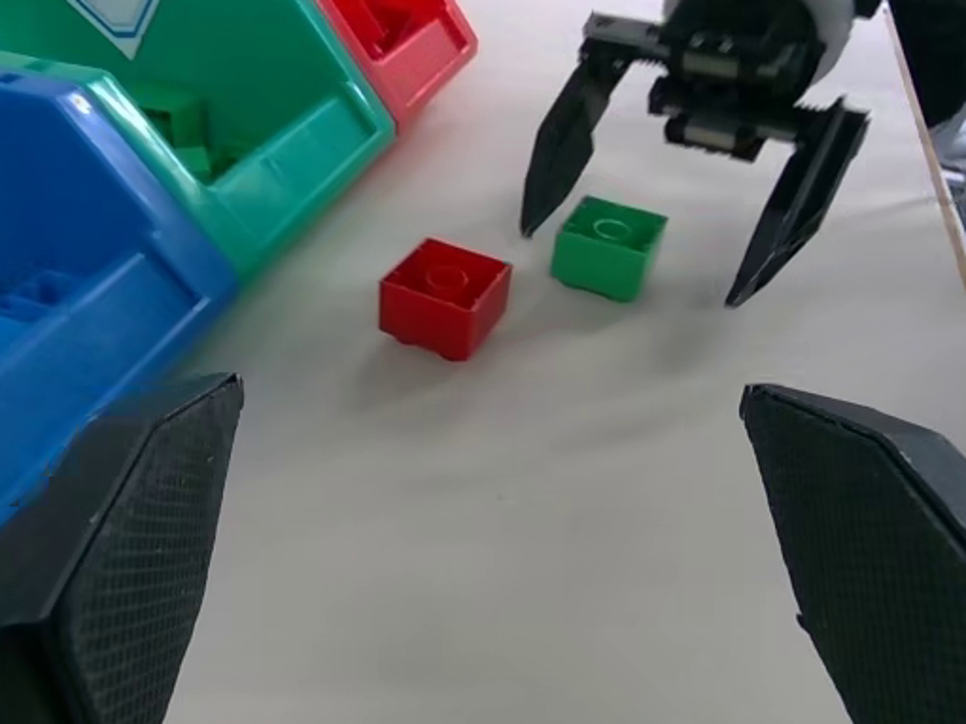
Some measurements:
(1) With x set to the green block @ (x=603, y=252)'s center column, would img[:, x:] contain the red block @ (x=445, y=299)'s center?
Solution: no
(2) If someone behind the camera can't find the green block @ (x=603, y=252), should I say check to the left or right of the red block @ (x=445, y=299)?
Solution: right
